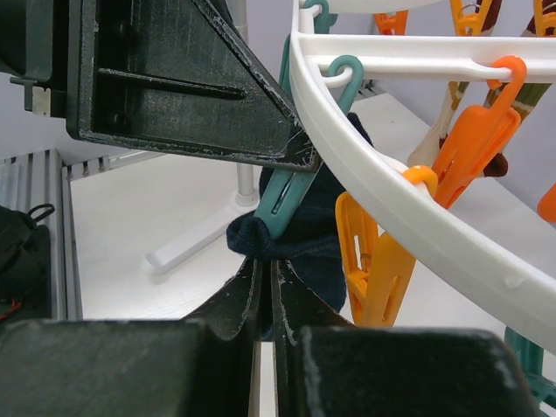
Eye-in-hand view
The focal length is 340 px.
Please determine whether the point at (66, 152) is closer to the camera than the point at (295, 88). Reply YES or NO.
NO
Say how far the point at (31, 22) is from the point at (78, 65).
~0.8 inches
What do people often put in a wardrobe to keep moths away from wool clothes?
Cedar blocks or lavender
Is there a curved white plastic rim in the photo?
Yes, a curved white plastic rim runs down the right side.
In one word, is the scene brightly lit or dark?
Bright
What's the 3D distance the dark navy sock seen at (312, 230) to the point at (50, 239)?
~20.8 inches
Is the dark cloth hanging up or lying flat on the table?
The dark cloth is hanging up.
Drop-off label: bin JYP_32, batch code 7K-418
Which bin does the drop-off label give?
The label gives bin JYP_32.
